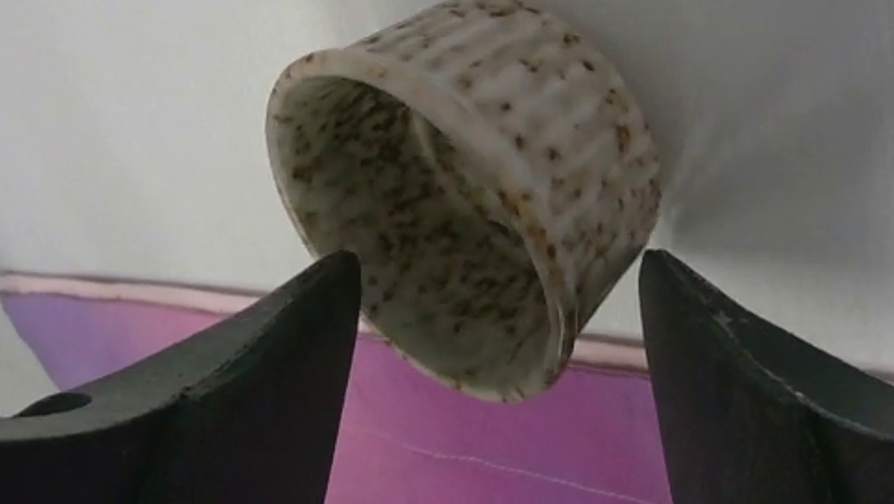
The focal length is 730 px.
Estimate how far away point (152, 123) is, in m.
0.232
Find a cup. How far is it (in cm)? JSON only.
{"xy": [465, 147], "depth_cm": 10.4}
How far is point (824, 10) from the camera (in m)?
0.113
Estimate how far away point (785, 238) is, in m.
0.136
